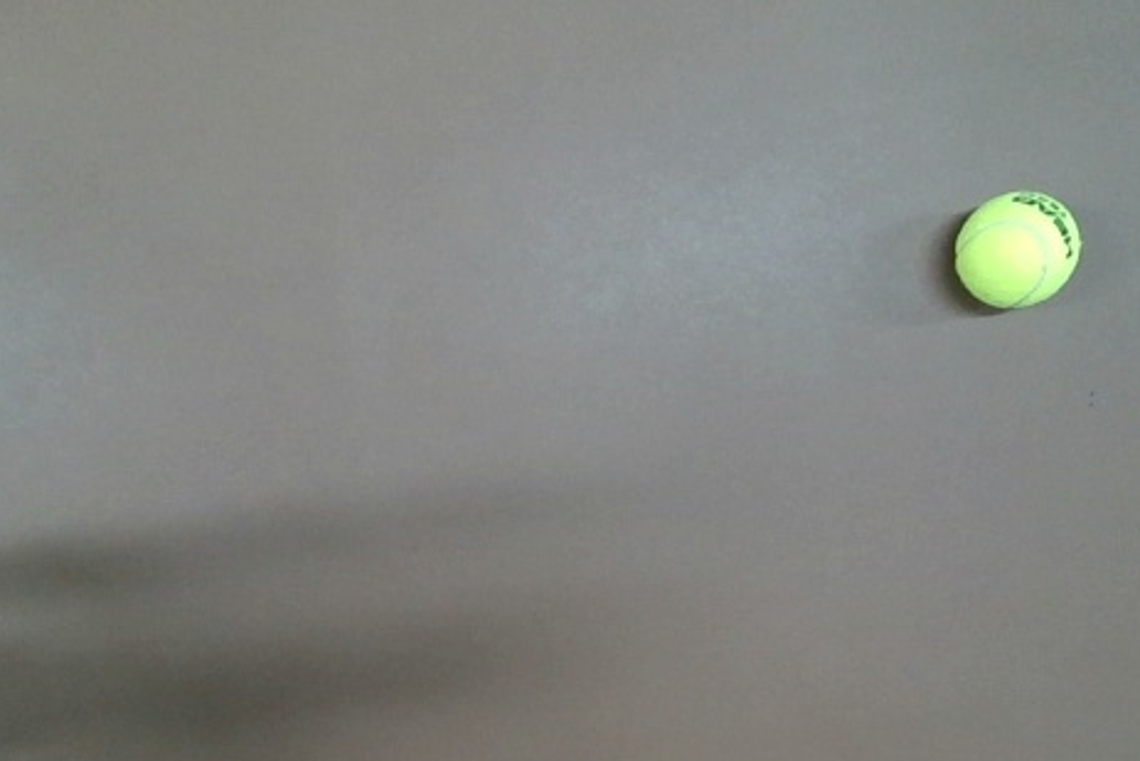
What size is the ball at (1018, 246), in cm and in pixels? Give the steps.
True size ≈ 6.3 cm
Opposite edges: (1018, 193), (1018, 306)
Size in the image = 306 - 193 = 113 px
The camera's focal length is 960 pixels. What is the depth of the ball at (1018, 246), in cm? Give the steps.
Depth = focal length · true size / size in the image = 960 · 6.3 / 113 = 53.5 cm
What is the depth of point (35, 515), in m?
0.641
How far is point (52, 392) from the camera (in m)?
0.625
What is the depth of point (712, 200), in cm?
59.0
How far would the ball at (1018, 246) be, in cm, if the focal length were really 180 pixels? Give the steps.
Depth = focal length · true size / size in the image = 180 · 6.3 / 113 = 10.0 cm
